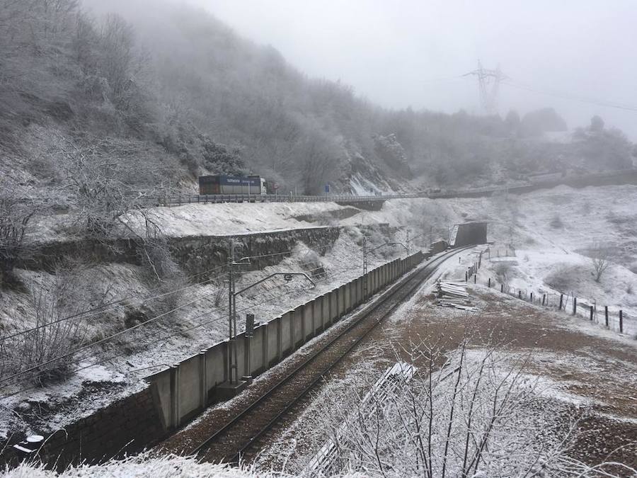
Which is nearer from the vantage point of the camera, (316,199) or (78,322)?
(78,322)

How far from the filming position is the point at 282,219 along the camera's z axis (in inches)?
2057

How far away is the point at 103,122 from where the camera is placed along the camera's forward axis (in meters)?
49.3

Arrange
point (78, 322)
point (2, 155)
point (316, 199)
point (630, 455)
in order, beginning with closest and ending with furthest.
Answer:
point (630, 455), point (78, 322), point (2, 155), point (316, 199)

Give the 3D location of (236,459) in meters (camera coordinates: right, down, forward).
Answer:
(-2.55, 6.87, 14.27)

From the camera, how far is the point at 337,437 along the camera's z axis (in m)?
9.56

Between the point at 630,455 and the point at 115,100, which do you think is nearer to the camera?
the point at 630,455

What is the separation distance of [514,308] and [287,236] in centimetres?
2148

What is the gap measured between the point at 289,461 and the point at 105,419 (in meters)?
6.68

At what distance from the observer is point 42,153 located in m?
27.6

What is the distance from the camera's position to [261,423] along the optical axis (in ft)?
55.2

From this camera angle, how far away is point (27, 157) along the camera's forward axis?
34.7 meters

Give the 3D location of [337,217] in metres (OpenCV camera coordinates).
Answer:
(2.89, -3.25, 67.81)

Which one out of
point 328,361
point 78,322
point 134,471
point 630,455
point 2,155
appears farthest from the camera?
point 2,155

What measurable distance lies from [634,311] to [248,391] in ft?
161

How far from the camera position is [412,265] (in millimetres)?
65500

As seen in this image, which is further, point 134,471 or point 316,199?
point 316,199

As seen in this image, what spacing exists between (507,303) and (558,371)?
2007 cm

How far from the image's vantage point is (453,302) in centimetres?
3975

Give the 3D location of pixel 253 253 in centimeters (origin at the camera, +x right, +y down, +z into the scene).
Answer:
(-537, 122, 3750)

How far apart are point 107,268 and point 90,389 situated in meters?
9.38

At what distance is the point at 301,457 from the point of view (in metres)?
14.1

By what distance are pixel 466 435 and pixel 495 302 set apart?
3535cm
